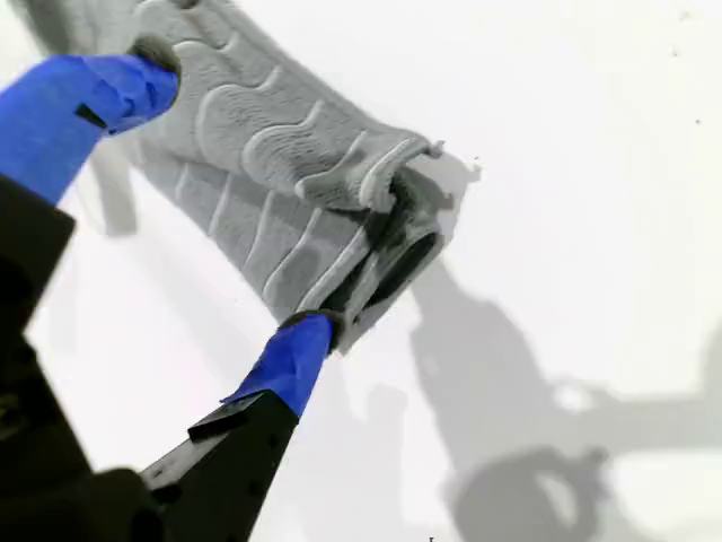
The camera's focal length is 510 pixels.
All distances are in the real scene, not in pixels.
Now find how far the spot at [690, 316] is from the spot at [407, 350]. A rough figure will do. About 4 in.
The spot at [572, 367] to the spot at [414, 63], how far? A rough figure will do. That's roughly 5 in.
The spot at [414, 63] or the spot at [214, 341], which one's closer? The spot at [414, 63] is closer to the camera.
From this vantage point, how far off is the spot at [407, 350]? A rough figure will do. Around 8 in.
